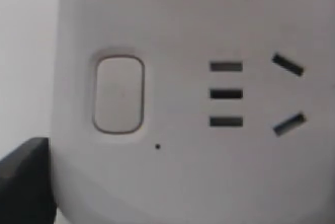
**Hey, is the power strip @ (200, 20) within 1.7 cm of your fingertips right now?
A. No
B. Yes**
A

